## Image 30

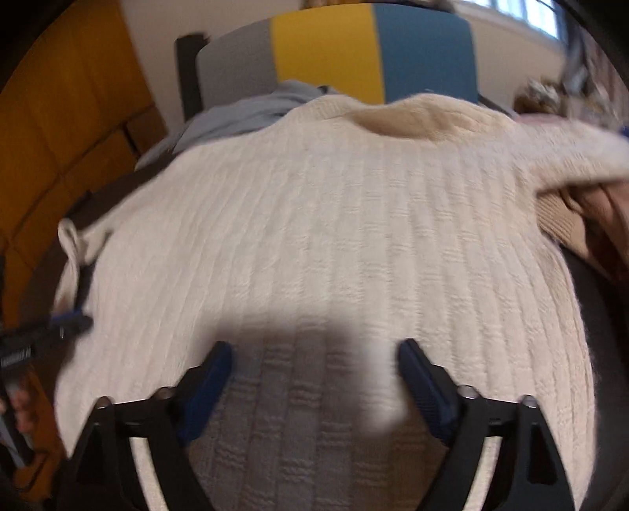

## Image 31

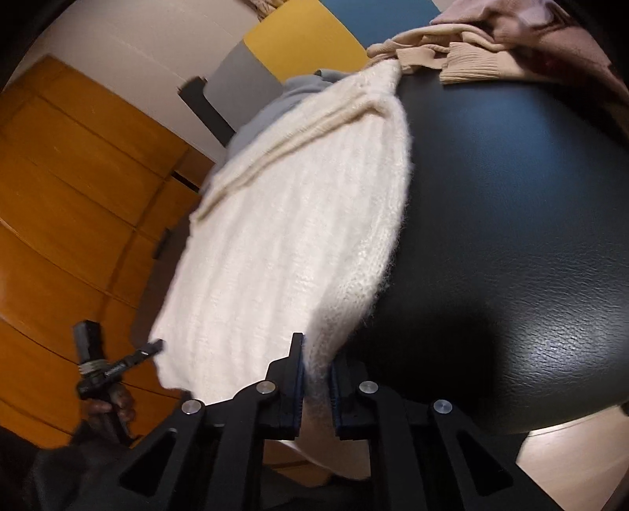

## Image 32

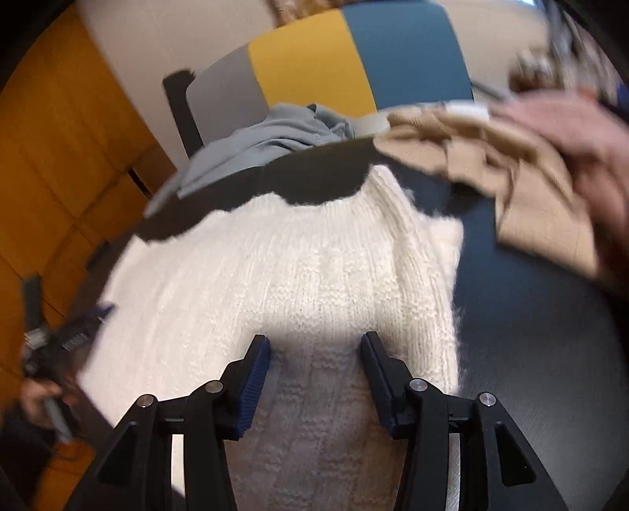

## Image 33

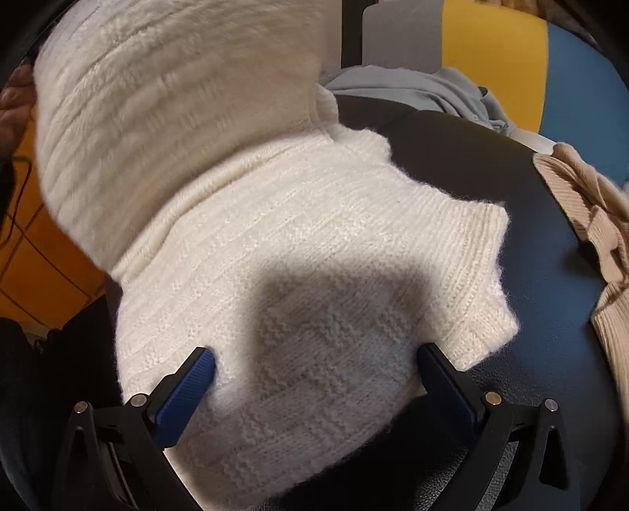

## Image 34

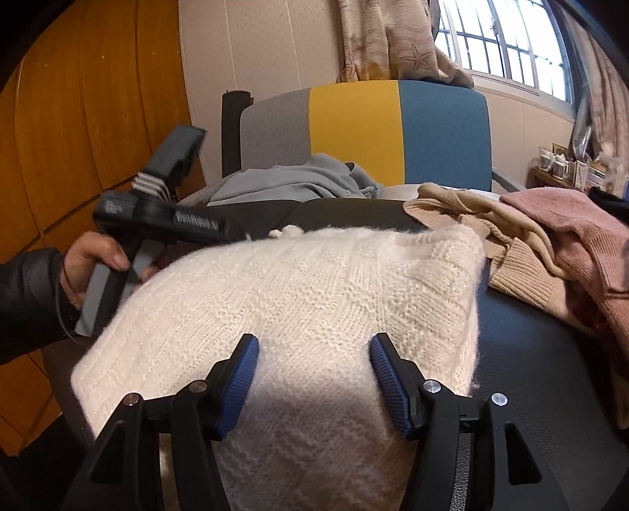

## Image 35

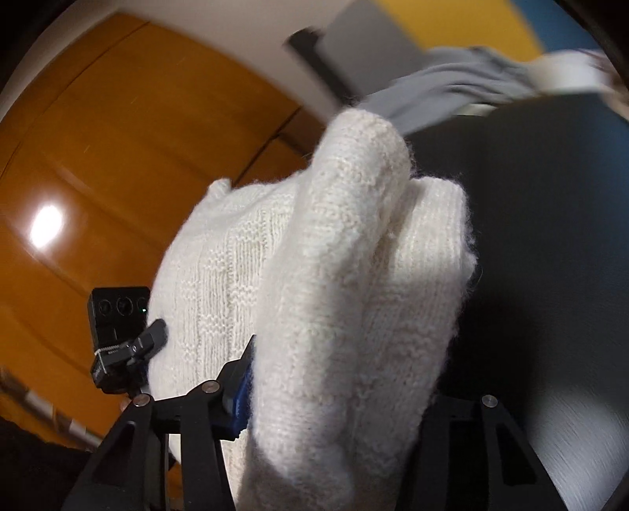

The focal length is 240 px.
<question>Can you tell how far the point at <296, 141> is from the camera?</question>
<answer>118.0 centimeters or so.</answer>
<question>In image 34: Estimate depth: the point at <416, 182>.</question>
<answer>It's about 83.0 centimeters away.</answer>
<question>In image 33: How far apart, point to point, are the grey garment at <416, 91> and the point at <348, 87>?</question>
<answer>My estimate is 25.2 centimeters.</answer>
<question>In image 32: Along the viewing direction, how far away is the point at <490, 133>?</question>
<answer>Depth: 17.7 centimeters.</answer>
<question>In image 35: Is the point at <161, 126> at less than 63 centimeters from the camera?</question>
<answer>no</answer>
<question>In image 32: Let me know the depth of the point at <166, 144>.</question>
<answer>Looks like 116.5 centimeters.</answer>
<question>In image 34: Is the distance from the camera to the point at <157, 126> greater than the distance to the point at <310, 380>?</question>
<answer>yes</answer>
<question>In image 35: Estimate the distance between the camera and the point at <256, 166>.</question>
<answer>Its depth is about 107.9 centimeters.</answer>
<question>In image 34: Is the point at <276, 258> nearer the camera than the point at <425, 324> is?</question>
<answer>no</answer>
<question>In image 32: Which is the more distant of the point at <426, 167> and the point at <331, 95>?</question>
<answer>The point at <331, 95> is further away.</answer>
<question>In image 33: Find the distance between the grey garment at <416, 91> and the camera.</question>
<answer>Approximately 49.8 centimeters.</answer>
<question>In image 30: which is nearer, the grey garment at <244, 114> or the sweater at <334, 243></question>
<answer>The sweater is closer to the camera.</answer>
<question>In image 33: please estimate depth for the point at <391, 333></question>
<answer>Approximately 10.6 centimeters.</answer>
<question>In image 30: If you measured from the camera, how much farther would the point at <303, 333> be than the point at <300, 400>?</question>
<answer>The point at <303, 333> sits 2.1 centimeters further back.</answer>
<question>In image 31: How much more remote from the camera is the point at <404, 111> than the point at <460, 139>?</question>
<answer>6.1 centimeters behind.</answer>
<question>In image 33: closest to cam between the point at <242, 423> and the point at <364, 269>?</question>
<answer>Should be the point at <242, 423>.</answer>
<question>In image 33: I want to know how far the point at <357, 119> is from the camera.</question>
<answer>33.8 centimeters, roughly.</answer>
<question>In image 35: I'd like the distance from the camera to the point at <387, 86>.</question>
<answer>That's 66.1 centimeters.</answer>
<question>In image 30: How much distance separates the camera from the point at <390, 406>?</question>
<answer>9.2 centimeters.</answer>
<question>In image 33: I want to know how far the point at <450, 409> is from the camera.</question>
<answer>It's about 6.4 centimeters away.</answer>
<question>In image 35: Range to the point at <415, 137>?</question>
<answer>Depth: 31.4 centimeters.</answer>
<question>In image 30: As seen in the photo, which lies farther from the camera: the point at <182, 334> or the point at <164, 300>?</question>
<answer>The point at <164, 300> is more distant.</answer>
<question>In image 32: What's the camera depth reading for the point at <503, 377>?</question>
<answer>The point at <503, 377> sits about 10.1 centimeters away.</answer>
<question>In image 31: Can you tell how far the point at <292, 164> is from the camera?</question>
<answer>It's 25.8 centimeters away.</answer>
